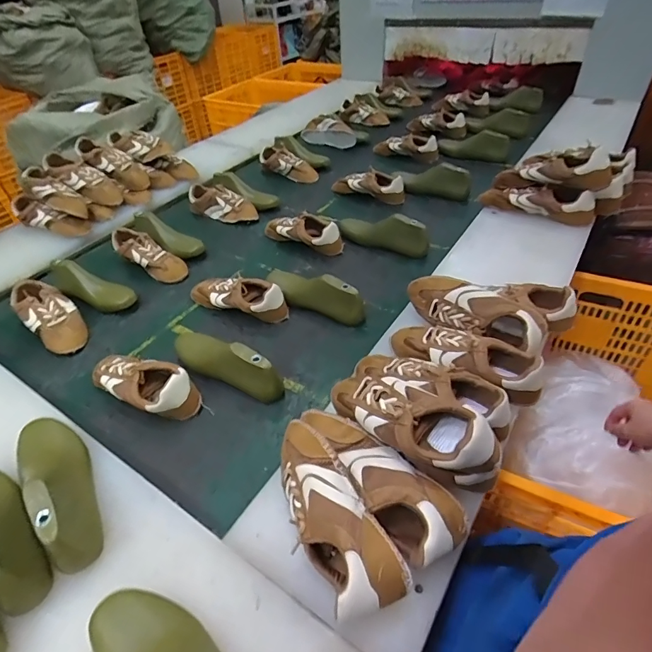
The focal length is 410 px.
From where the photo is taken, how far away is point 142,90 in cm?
145.9

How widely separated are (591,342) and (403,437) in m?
0.90

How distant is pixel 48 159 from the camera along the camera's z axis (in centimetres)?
113.8

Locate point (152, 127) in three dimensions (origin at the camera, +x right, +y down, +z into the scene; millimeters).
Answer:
(-614, -701, 1455)

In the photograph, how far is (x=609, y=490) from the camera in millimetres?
667

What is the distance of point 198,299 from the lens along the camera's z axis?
88.8cm

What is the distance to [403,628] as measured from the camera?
0.42 m

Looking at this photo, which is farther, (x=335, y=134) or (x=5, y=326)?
(x=335, y=134)

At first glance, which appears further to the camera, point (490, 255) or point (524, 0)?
point (524, 0)

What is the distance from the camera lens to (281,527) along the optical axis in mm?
498

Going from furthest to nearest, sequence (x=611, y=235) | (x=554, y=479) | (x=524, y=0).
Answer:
(x=524, y=0) > (x=611, y=235) > (x=554, y=479)

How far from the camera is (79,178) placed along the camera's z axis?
111.4 cm

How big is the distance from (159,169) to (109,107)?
50.4 centimetres

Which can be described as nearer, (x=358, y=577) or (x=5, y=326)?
(x=358, y=577)

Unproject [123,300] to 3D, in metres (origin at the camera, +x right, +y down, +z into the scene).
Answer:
(-0.443, -0.056, 0.902)

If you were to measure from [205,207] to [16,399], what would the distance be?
2.277 ft

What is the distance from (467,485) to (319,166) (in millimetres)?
1198

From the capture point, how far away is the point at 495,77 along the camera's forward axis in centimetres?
224.6

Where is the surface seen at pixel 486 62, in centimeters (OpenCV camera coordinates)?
(85.4, -140.1, 219.0)

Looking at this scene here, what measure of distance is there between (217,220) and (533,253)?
2.774 ft

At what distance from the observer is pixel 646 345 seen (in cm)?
104.4

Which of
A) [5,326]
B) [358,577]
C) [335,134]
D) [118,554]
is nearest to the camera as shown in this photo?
[358,577]

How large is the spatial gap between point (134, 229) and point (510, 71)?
6.894 ft
